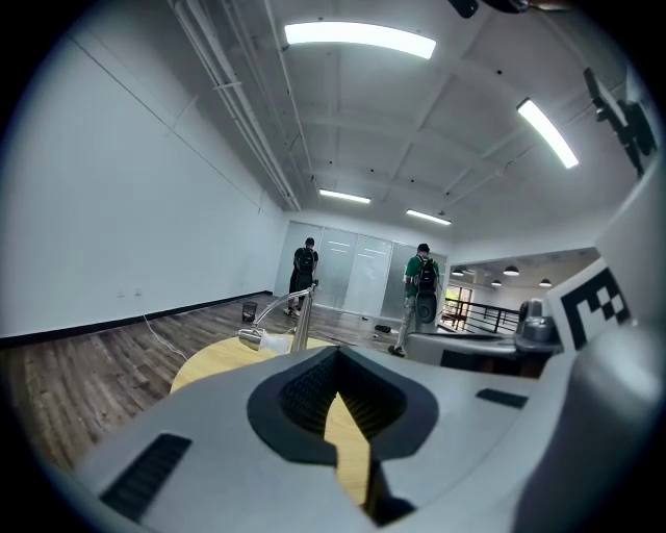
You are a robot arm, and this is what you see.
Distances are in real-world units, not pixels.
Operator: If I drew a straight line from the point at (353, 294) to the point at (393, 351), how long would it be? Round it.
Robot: Around 8 ft
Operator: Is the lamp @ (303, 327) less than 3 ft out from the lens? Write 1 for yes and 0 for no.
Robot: 1
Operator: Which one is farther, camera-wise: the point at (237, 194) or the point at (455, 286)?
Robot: The point at (455, 286)
